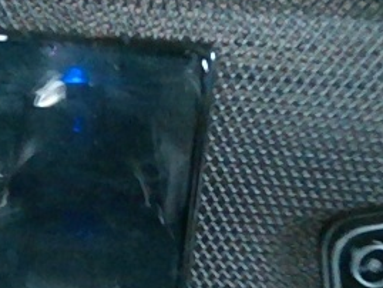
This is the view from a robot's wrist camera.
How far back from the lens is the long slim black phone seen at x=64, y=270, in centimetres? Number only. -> 19.7
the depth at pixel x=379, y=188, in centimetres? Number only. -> 29.7
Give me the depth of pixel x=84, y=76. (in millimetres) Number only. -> 185
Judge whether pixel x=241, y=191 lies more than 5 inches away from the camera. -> Yes.
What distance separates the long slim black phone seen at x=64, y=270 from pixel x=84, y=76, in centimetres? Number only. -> 7.1
